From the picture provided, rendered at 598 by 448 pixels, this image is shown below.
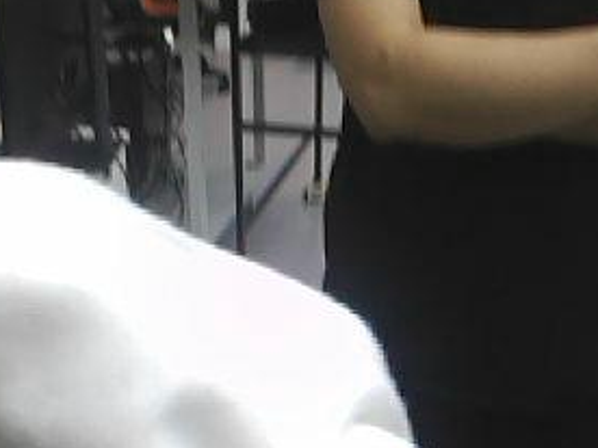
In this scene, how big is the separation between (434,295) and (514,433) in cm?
19.9

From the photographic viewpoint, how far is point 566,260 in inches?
39.22

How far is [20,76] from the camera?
2.325 metres

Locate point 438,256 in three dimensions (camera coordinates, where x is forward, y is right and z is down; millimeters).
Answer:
(1023, 132, 31)

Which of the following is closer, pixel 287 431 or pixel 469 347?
pixel 287 431

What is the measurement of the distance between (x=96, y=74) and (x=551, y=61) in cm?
193.6

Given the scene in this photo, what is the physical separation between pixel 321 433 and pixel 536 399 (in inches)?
38.85

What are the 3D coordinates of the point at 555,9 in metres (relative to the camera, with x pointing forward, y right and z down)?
(0.907, 0.211, -0.176)

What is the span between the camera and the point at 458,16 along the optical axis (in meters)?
0.928

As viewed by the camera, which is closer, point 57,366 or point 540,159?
point 57,366

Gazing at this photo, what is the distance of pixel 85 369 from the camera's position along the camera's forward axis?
0.326 feet

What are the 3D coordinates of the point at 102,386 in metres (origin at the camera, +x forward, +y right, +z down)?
(0.099, -0.018, 0.015)

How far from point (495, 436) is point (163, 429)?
42.80 inches

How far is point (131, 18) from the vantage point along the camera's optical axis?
3.553 metres

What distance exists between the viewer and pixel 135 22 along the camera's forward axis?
11.666 ft

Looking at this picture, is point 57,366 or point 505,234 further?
point 505,234

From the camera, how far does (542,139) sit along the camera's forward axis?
37.38 inches

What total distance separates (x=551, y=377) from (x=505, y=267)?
0.127 m

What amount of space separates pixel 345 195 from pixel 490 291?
0.170 meters

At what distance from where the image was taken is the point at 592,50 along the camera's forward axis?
0.830m

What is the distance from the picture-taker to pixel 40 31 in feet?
7.938
